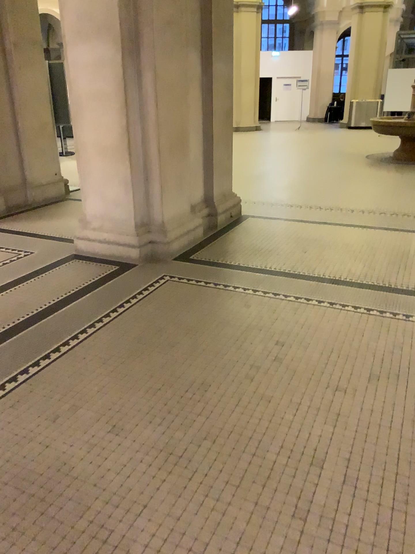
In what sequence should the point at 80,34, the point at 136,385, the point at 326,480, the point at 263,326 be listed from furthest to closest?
the point at 80,34, the point at 263,326, the point at 136,385, the point at 326,480

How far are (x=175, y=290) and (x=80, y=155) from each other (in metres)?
1.59

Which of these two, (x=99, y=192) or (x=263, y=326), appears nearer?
(x=263, y=326)

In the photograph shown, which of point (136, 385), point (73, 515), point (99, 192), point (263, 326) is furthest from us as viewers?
point (99, 192)

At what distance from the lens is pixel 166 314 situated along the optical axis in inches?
121

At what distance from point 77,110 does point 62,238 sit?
1.38 m

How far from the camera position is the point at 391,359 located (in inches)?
98.5

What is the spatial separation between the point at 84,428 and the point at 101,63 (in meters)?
2.84

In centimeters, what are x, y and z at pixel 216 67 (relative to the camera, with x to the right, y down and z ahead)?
(10, -205, 463)

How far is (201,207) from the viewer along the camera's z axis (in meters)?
4.79

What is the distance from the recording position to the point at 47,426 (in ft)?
6.64

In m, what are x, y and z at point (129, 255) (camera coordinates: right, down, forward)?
(-0.67, -0.14, 3.99)

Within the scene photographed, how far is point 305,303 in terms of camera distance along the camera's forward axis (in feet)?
10.4

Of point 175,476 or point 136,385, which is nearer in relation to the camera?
point 175,476

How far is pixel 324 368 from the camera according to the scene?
243 centimetres

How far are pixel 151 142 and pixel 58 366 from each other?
2093 millimetres

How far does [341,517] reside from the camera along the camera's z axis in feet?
5.17

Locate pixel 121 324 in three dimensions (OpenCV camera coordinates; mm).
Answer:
(-545, 342, 2922)

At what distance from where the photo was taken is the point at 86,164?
13.2 feet

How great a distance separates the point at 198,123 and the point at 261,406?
10.3 feet

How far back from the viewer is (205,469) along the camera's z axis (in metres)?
1.78

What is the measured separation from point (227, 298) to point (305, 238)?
1.61m

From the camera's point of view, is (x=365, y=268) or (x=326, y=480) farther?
(x=365, y=268)
